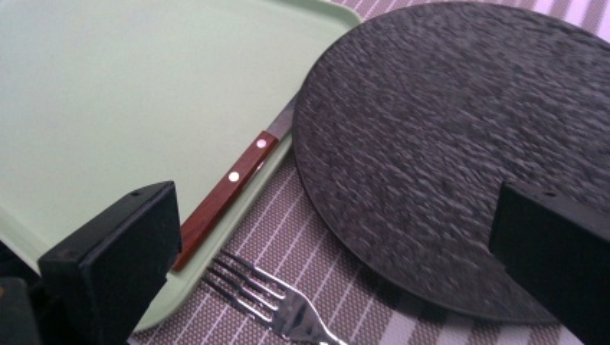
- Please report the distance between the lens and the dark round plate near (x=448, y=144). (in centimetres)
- Close to 18 cm.
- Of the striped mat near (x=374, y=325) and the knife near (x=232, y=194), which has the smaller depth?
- The striped mat is closer.
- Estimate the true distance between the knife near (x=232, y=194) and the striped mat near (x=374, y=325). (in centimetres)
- That's roughly 11 cm.
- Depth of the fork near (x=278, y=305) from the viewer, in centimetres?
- It's 17 cm away.
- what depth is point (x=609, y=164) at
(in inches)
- Depth: 7 in.
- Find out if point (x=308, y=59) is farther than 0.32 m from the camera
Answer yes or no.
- no
